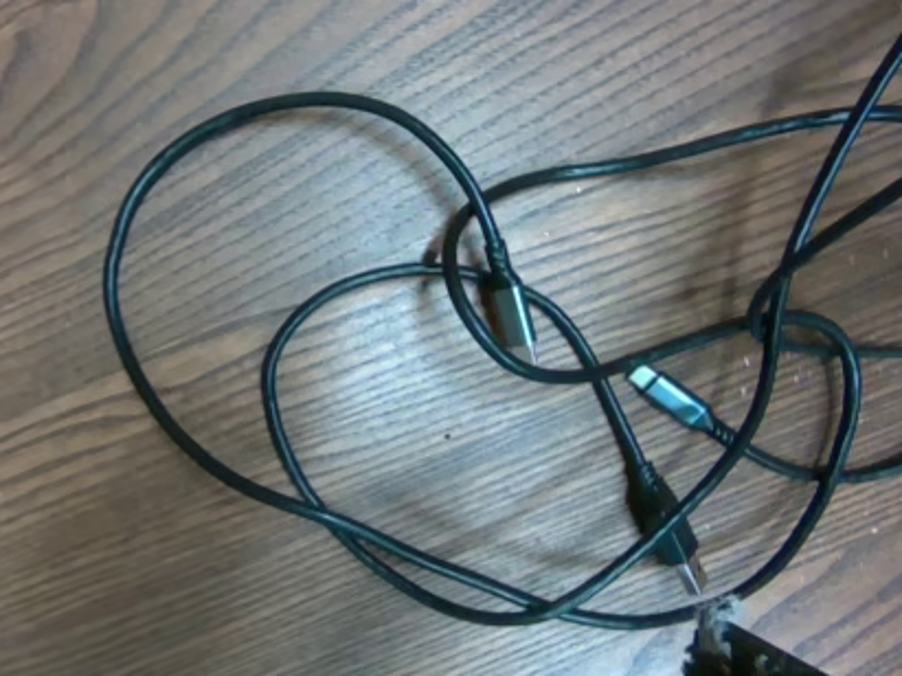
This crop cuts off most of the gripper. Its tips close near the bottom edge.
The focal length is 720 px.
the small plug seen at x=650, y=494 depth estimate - 9.8 in
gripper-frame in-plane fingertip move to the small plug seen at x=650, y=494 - right by 4.2 in, down by 2.7 in
